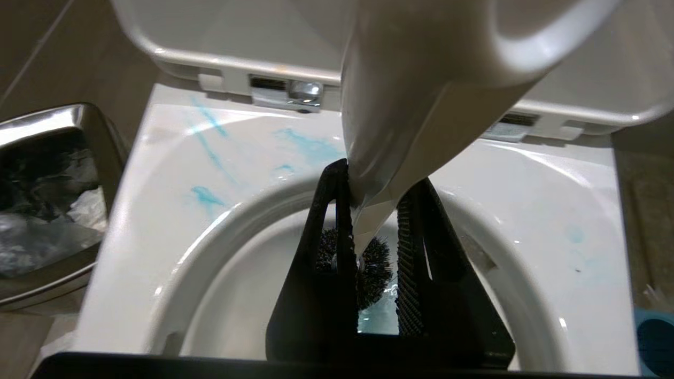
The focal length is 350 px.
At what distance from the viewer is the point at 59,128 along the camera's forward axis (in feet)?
1.391

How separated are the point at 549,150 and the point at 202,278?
1.018 ft

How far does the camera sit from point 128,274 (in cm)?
23.8

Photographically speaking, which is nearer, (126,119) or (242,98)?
(242,98)

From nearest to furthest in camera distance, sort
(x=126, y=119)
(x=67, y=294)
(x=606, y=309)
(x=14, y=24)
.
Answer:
(x=606, y=309) < (x=67, y=294) < (x=14, y=24) < (x=126, y=119)

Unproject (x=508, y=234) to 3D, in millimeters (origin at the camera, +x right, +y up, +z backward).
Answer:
(134, -35, -267)

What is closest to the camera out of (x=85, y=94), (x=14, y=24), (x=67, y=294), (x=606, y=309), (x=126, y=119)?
(x=606, y=309)

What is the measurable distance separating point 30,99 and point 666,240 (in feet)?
3.810

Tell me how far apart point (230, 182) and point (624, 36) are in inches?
11.20

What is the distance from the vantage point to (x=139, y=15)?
9.21 inches

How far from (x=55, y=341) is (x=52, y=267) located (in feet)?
1.195

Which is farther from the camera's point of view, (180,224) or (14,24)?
(14,24)

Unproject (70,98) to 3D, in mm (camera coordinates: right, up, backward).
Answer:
(-443, 152, -565)

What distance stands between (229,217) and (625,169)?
0.878m

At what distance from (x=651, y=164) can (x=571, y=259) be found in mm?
732

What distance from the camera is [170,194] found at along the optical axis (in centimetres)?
26.0

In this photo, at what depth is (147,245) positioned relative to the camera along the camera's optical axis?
0.246 metres

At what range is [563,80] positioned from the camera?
24.2 centimetres

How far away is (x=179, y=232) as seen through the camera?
251 millimetres

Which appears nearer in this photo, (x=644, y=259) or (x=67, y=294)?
(x=67, y=294)

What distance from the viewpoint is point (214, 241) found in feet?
0.855

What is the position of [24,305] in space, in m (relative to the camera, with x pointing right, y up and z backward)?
(-0.324, -0.120, -0.352)

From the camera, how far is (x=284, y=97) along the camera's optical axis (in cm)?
28.2
